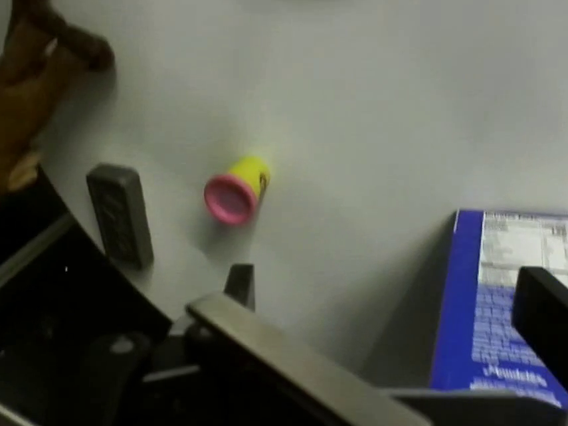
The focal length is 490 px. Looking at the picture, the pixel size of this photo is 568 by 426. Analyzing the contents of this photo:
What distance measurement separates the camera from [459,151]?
41.5cm

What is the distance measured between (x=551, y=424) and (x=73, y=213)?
2.110ft

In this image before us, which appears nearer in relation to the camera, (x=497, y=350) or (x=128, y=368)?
(x=128, y=368)

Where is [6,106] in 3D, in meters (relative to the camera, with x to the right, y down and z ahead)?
(-0.250, -0.096, 0.445)

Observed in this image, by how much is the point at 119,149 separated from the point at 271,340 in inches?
19.57

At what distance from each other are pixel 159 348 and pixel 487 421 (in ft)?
0.231

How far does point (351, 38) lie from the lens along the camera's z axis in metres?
0.393

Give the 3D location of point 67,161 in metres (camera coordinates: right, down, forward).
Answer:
(-0.260, -0.062, 0.592)

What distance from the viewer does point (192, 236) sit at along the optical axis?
0.593m

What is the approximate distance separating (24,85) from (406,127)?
0.344 metres

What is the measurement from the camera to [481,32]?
1.169 ft

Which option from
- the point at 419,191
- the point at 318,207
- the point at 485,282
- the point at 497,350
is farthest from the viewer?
the point at 318,207

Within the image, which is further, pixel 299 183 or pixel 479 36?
pixel 299 183

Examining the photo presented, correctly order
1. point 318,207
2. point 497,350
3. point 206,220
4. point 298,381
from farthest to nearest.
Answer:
point 206,220, point 318,207, point 497,350, point 298,381

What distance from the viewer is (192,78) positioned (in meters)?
0.467

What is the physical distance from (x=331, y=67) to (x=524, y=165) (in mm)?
181

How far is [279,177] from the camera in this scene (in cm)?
49.9

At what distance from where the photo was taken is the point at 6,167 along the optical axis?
0.466m

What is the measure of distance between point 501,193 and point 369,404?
389mm

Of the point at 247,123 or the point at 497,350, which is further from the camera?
the point at 247,123

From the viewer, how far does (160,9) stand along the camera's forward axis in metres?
0.437

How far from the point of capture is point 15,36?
431mm

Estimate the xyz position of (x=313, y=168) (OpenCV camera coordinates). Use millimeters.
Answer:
(29, -44, 478)
